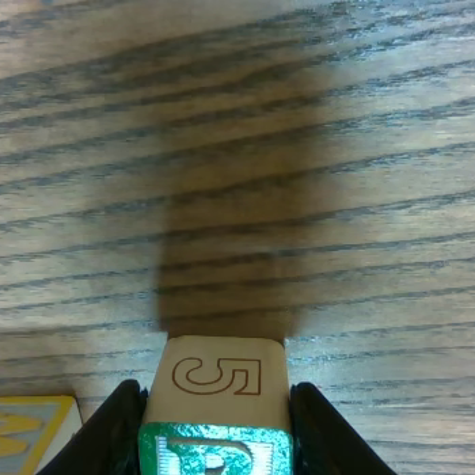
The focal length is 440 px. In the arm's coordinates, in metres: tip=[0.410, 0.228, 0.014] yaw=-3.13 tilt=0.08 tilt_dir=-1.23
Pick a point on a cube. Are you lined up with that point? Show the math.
Cube: pixel (213, 377)
Spot straight below the gripper: (229, 403)
Gap right in the picture ≈ -0.004 m
Gap up in the picture ≈ 0.004 m
Picture right, in the arm's axes = (cos(yaw), sin(yaw)) = (cos(-3.13), sin(-3.13)) = (-1.000, -0.012)
Picture up, in the arm's axes = (-sin(yaw), cos(yaw)) = (0.012, -1.000)
Move = gap right × picture right + gap up × picture up = -0.004 × (-1.000, -0.012) + 0.004 × (0.012, -1.000) = (0.004, -0.004) m
Goal = tip + move = (0.410, 0.228) + (0.004, -0.004) = (0.414, 0.224) m
Length of the move = √(0.004² + (-0.004)²) = 0.006 m
Lined up (within 0.02 m)? 0.006 < 0.02, so yes
